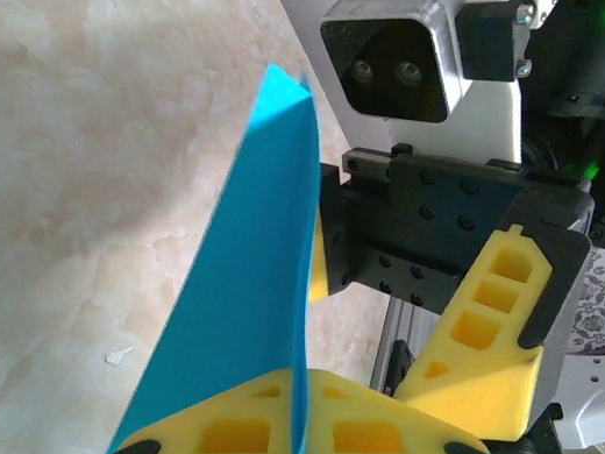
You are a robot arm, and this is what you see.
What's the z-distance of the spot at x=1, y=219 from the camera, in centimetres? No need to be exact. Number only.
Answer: 19
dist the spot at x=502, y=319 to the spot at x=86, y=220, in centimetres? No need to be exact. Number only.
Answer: 19
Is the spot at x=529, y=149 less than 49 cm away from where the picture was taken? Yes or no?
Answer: Yes
